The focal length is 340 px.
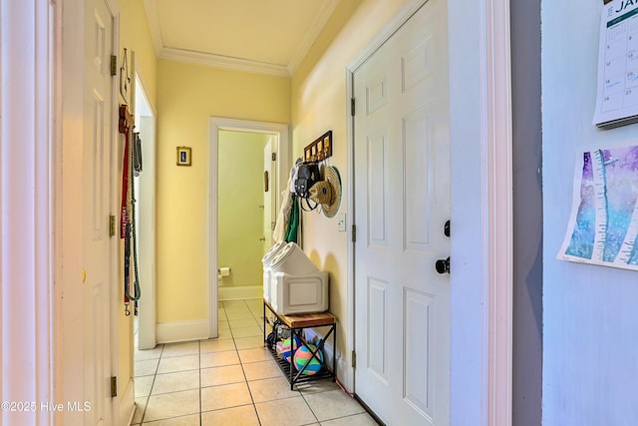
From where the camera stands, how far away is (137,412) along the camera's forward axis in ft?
6.62

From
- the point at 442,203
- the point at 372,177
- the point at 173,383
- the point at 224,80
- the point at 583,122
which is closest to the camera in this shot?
the point at 583,122

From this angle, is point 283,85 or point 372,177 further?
point 283,85

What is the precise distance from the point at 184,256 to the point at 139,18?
201cm

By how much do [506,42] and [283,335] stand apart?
2683 millimetres

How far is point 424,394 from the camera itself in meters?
1.53

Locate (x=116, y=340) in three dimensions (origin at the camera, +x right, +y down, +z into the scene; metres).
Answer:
(-0.99, 0.62, 1.65)

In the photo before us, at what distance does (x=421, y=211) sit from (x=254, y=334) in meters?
2.52

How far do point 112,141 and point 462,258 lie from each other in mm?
1625

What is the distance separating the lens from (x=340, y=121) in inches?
93.2

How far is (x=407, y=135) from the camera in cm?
165

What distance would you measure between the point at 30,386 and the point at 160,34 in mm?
3089

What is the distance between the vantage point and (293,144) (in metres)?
3.55

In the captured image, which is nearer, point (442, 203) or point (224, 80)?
point (442, 203)

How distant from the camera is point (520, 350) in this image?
77 centimetres

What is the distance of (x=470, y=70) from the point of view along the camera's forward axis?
837 mm

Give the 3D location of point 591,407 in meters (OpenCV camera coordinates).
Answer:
(0.49, 0.35, 0.61)

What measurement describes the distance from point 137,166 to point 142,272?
1328mm

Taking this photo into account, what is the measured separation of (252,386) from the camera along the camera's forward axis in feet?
7.63

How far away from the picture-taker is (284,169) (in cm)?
360

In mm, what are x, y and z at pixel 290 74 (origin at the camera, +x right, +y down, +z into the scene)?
(-303, -1480, 3619)

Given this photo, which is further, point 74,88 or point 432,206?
point 432,206

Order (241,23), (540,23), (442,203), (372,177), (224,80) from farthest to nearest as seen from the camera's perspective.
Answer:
(224,80)
(241,23)
(372,177)
(442,203)
(540,23)
